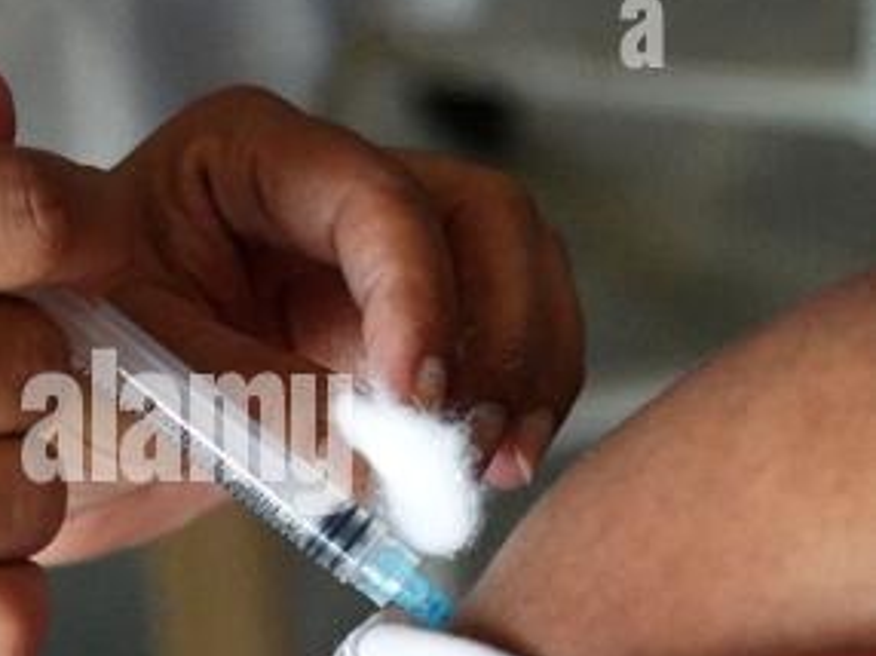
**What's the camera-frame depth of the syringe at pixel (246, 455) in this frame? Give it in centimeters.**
50.2

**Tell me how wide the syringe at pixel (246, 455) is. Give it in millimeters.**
12

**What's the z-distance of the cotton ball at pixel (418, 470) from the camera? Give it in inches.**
19.9

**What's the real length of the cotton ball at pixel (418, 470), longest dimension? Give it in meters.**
0.032

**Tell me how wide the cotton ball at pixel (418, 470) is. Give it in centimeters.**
1.8

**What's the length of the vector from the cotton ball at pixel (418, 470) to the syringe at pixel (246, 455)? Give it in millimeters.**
29

